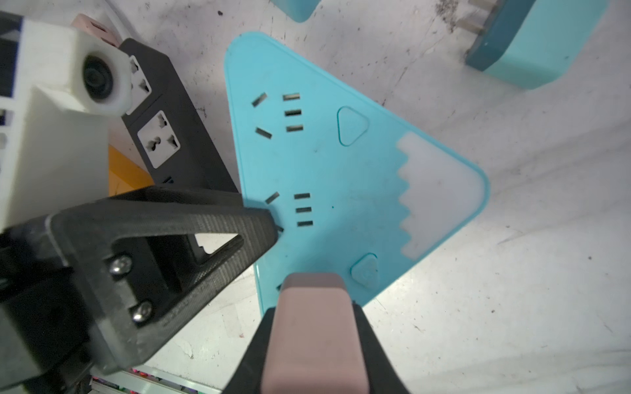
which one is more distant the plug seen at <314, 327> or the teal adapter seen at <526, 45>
the teal adapter
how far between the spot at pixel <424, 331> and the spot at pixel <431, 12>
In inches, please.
8.6 in
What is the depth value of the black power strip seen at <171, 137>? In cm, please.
18.2 cm
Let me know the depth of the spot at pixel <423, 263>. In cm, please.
17.0 cm
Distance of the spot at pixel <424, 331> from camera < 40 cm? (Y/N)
Y
